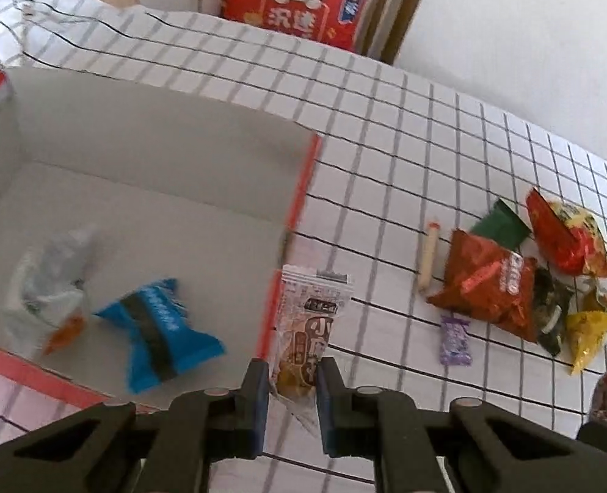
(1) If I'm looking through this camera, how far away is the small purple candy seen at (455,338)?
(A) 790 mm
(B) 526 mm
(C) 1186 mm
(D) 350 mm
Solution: D
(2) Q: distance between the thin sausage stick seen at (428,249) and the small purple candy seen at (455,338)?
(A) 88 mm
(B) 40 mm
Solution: A
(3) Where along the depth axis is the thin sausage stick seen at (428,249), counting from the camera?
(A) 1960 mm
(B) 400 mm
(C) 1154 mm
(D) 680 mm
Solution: B
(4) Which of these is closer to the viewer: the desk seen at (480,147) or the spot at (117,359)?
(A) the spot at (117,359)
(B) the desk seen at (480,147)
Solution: A
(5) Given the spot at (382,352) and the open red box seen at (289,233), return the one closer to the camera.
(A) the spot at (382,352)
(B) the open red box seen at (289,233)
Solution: B
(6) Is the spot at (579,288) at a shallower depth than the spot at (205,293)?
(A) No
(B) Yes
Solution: A
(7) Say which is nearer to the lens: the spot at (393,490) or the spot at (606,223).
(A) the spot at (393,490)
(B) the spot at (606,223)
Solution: A
